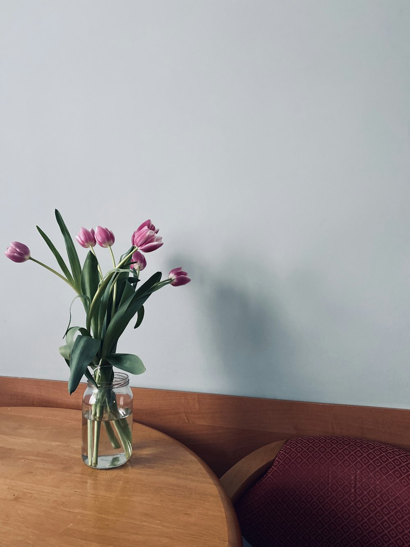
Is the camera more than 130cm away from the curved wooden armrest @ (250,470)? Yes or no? no
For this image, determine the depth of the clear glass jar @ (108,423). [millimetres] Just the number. 793
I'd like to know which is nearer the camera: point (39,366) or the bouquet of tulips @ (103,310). bouquet of tulips @ (103,310)
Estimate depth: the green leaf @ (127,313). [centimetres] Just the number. 81.7
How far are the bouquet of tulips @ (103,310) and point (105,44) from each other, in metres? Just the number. 0.513
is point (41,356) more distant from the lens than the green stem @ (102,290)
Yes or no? yes
